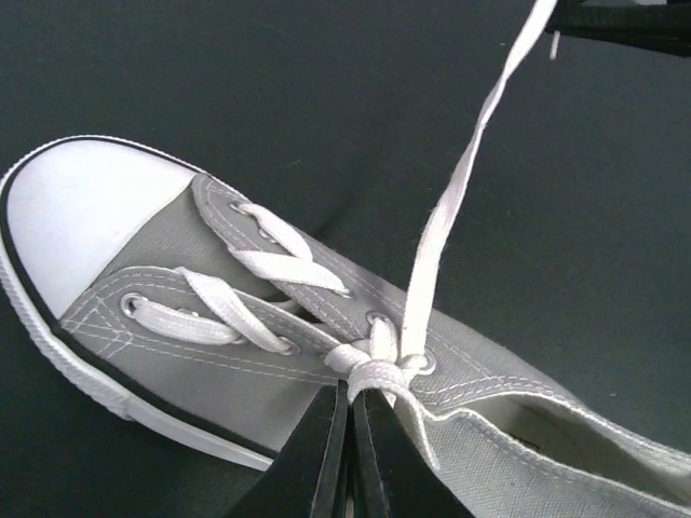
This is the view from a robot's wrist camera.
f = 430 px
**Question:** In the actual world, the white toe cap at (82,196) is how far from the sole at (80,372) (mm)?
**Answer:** Approximately 60 millimetres.

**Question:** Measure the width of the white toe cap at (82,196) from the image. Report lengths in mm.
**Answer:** Approximately 55 millimetres.

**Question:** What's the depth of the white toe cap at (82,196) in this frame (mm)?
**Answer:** Approximately 148 millimetres.

